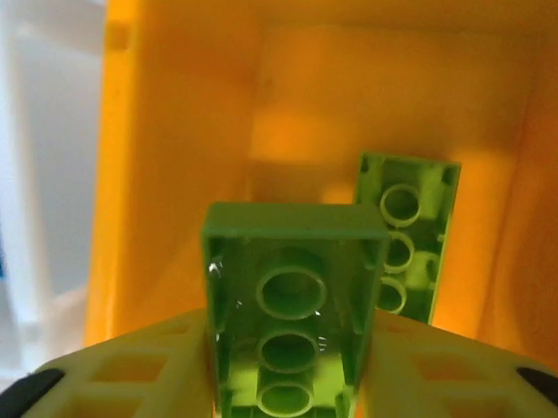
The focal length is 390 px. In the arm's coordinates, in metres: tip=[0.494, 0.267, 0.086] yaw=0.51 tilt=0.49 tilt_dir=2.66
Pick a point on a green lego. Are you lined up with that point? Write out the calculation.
Green lego: at (289, 279)
Where the gripper would land: (286, 327)
Error right in the image ≈ 0.006 m
Error up in the image ≈ 0.017 m
Image right, in the arm's axes = (cos(yaw), sin(yaw)) = (cos(0.51), sin(0.51)) = (0.873, 0.488)
Image up, in the arm's axes = (-sin(yaw), cos(yaw)) = (-0.488, 0.873)
Move = error right × image right + error up × image up = 0.006 × (0.873, 0.488) + 0.017 × (-0.488, 0.873) = (-0.003, 0.018) m
New position = tip + move = (0.494, 0.267) + (-0.003, 0.018) = (0.491, 0.285) m
Distance to move = √((-0.003)² + 0.018²) = 0.018 m
Lined up (within 0.02 m)? 0.018 < 0.02, so yes
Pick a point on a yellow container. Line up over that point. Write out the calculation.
Yellow container: at (179, 139)
Where the gripper would land: (286, 327)
Error right in the image ≈ -0.031 m
Error up in the image ≈ 0.046 m
Image right, in the arm's axes = (cos(yaw), sin(yaw)) = (cos(0.51), sin(0.51)) = (0.873, 0.488)
Image up, in the arm's axes = (-sin(yaw), cos(yaw)) = (-0.488, 0.873)
Move = error right × image right + error up × image up = -0.031 × (0.873, 0.488) + 0.046 × (-0.488, 0.873) = (-0.050, 0.025) m
New position = tip + move = (0.494, 0.267) + (-0.050, 0.025) = (0.444, 0.292) m
Distance to move = √((-0.050)² + 0.025²) = 0.056 m
Already lined up (within 0.02 m)? 0.056 ≥ 0.02, so no
